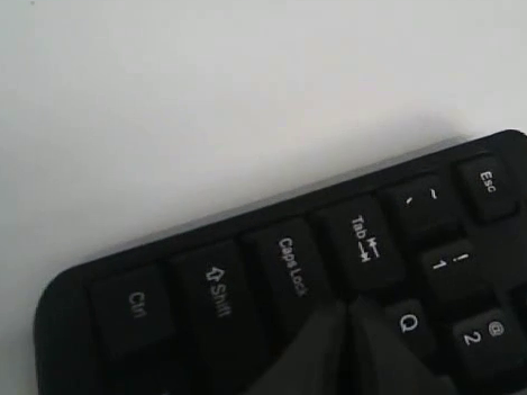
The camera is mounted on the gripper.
**Question:** I need the approach-axis distance from the fingertips to the keyboard located at (216, 292). No need to be exact.
**Answer:** 2 centimetres

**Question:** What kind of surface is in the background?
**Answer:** A plain white surface

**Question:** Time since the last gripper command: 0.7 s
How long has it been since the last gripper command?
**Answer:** 0.7 s

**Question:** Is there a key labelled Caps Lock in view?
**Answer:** Yes

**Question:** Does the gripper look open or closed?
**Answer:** Closed, or nearly so

**Question:** To aim at the keyboard located at (216, 292), where should the TCP go, across and up or down? No need to be exact.
**Answer:** 3 centimetres to the left and 1 centimetre up

